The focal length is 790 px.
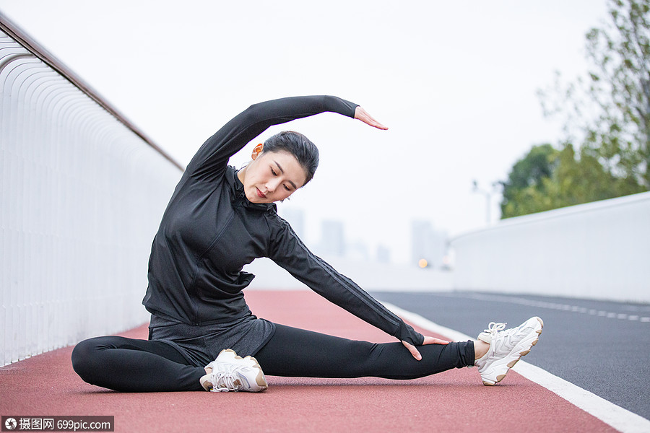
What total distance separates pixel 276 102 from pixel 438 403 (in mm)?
1577

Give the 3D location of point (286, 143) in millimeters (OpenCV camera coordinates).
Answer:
(-180, -342, 3691)

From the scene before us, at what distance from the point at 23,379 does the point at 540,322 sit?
2.75 meters

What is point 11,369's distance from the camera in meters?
4.60

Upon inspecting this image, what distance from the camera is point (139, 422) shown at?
9.89ft

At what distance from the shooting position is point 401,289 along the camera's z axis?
3975 centimetres

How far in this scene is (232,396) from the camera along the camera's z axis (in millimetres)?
3672

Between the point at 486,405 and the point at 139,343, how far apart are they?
1.63 m

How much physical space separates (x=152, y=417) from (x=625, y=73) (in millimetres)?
28576

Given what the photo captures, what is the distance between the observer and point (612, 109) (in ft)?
96.7

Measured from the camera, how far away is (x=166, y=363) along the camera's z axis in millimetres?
3709

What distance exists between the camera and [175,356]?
12.6 feet

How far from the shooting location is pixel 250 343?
156 inches

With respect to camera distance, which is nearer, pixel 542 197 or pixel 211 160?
pixel 211 160

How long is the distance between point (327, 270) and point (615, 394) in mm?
1516

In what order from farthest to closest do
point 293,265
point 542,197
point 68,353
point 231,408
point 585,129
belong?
point 542,197
point 585,129
point 68,353
point 293,265
point 231,408

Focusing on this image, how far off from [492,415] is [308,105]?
159cm

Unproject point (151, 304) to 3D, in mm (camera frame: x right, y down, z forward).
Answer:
(-850, 429, 3875)

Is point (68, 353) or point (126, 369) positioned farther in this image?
point (68, 353)

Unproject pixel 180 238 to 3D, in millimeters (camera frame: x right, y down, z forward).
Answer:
(-685, 105, 3768)

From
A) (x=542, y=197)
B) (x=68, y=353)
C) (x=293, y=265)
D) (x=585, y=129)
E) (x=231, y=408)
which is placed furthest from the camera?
(x=542, y=197)

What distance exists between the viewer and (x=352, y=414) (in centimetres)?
328

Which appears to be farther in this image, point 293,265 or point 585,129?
point 585,129
